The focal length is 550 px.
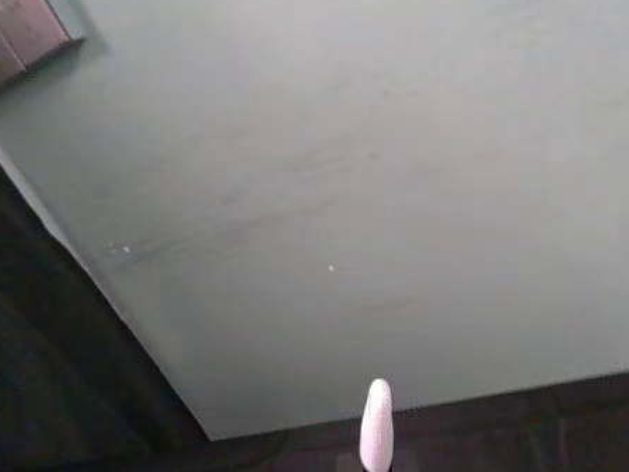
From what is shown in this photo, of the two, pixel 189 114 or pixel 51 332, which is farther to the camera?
pixel 51 332

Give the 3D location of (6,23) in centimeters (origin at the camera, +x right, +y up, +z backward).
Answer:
(-41.3, 28.5, -76.8)

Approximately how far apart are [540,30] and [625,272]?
0.352 meters

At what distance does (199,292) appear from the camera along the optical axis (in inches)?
37.53

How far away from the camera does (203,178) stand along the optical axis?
848 millimetres

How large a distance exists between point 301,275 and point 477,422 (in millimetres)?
448

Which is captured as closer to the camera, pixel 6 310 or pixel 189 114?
pixel 189 114

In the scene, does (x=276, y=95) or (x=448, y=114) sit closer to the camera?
(x=448, y=114)

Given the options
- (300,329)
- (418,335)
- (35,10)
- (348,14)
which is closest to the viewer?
(348,14)

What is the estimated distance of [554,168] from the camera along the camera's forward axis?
27.85 inches

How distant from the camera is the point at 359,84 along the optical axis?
0.725 meters

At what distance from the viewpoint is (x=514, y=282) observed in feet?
2.603

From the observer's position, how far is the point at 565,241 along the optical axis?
0.747m

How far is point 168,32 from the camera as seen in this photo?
0.758 m

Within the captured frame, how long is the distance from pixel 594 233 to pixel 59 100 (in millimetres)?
796

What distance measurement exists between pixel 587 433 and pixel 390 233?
435 millimetres

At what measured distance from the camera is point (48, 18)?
750mm

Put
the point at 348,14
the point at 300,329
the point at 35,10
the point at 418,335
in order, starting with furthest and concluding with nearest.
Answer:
the point at 300,329
the point at 418,335
the point at 35,10
the point at 348,14

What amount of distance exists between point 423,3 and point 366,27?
0.243ft

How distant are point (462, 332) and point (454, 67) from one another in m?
0.403

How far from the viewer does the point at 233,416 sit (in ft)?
3.543

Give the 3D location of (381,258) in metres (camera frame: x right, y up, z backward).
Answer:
(0.102, -0.035, -0.832)

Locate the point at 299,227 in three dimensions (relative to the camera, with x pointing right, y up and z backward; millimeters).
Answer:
(-23, 12, -845)
